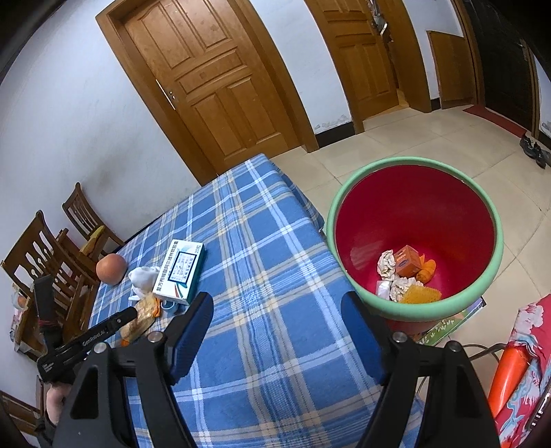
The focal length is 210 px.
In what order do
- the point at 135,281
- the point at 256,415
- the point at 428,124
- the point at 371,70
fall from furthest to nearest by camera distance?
the point at 371,70 > the point at 428,124 > the point at 135,281 > the point at 256,415

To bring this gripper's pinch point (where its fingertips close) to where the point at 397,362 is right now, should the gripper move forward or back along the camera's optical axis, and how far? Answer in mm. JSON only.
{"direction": "back", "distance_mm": 72}

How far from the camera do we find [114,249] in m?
1.67

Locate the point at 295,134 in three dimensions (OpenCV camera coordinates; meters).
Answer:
(0.169, -0.896, 1.637)

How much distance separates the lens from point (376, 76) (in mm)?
1438

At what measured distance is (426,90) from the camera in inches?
48.92

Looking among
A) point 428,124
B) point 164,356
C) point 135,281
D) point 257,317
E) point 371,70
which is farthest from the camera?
point 371,70

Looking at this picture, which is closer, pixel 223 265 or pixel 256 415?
pixel 256 415

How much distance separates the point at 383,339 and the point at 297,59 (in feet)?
5.30

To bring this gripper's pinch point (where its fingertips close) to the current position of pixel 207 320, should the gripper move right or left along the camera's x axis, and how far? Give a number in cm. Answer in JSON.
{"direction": "left", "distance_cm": 3.8}

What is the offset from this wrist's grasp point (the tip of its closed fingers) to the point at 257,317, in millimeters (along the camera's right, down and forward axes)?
(-20, 39, 67)

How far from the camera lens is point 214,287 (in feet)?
0.80

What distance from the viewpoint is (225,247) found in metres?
0.28

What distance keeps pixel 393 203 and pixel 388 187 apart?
0.04m

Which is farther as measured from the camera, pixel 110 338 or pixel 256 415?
pixel 110 338

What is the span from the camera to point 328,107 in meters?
1.34

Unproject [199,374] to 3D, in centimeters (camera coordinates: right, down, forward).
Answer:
(-7.7, 13.7, 17.3)

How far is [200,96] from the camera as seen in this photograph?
130.3 cm

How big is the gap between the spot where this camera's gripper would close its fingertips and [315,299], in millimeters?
66

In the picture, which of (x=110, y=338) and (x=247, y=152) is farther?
(x=247, y=152)

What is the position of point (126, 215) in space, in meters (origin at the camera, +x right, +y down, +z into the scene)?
(-1.356, -0.222, 1.562)

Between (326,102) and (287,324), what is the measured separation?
1619 millimetres

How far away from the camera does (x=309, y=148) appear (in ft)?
5.12

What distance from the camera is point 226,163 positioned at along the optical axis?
1.74 meters

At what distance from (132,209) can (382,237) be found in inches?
74.72

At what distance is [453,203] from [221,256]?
365 millimetres

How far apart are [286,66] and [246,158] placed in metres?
0.87
